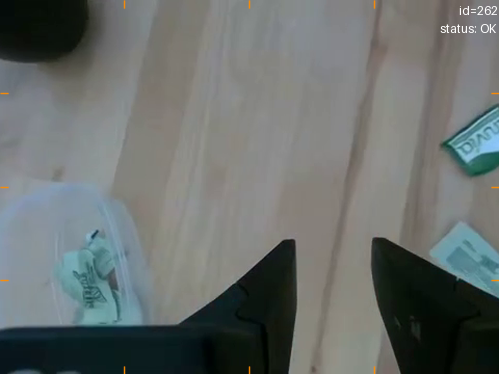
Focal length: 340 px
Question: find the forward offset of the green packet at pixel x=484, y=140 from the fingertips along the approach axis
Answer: 5.9 in more.

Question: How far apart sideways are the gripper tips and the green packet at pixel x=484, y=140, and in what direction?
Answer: I'd say 5.0 in right.

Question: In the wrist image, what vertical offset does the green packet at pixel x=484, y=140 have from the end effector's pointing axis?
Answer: That's 0.2 in up, gripper frame.

